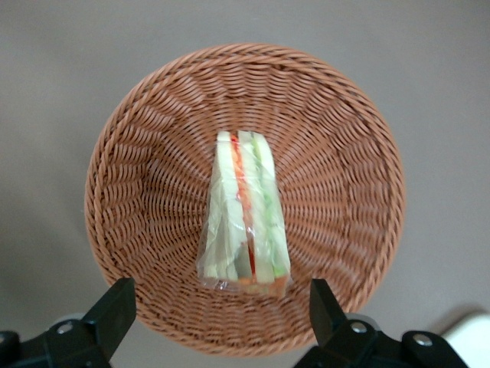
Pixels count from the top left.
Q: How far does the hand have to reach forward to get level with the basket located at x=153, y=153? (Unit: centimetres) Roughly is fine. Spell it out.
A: fifteen centimetres
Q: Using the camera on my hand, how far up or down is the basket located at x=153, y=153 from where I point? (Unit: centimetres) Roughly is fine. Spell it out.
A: six centimetres up
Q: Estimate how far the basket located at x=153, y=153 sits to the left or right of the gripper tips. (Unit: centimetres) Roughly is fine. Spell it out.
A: eight centimetres left
